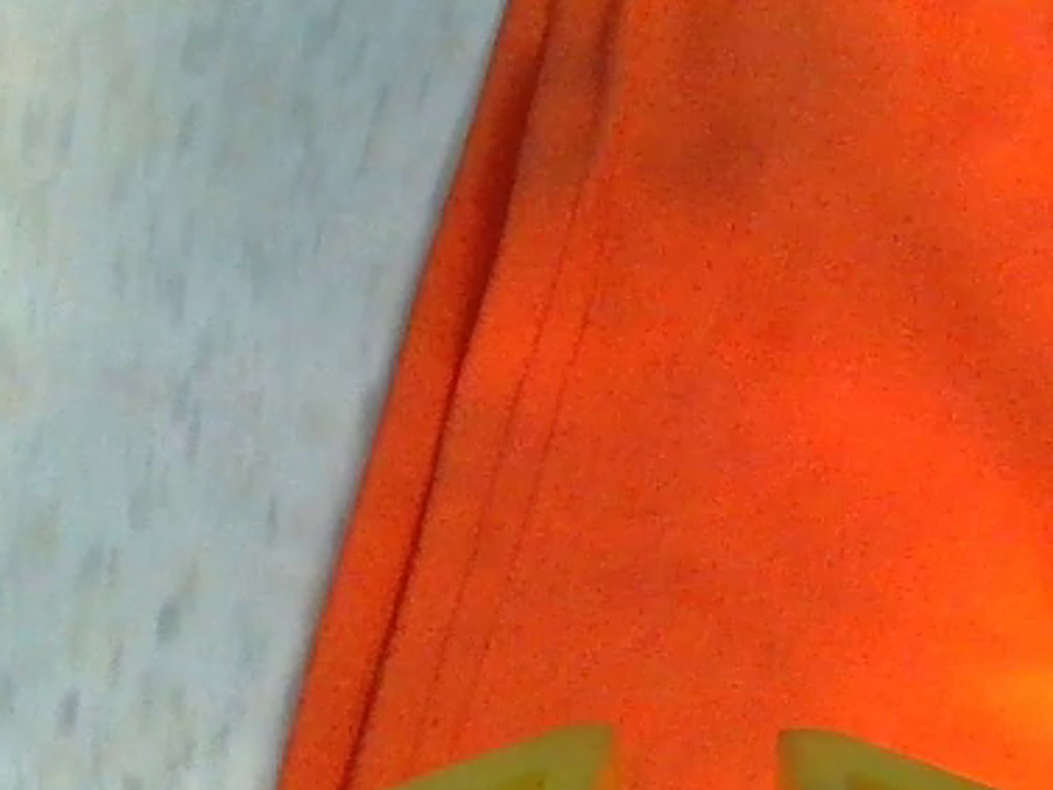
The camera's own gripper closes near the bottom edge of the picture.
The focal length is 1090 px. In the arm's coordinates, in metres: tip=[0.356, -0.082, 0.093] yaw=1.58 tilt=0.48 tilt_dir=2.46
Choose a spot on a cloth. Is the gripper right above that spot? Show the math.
Cloth: at (992, 341)
Where the gripper would land: (533, 558)
Error right in the picture ≈ 0.079 m
Error up in the picture ≈ 0.032 m
Picture right, in the arm's axes = (cos(yaw), sin(yaw)) = (cos(1.58), sin(1.58)) = (-0.009, 1.000)
Picture up, in the arm's axes = (-sin(yaw), cos(yaw)) = (-1.000, -0.009)
Move = error right × picture right + error up × picture up = 0.079 × (-0.009, 1.000) + 0.032 × (-1.000, -0.009) = (-0.033, 0.079) m
Goal = tip + move = (0.356, -0.082) + (-0.033, 0.079) = (0.323, -0.003) m
Length of the move = √((-0.033)² + 0.079²) = 0.086 m
Lined up (within 0.02 m)? 0.086 ≥ 0.02, so no
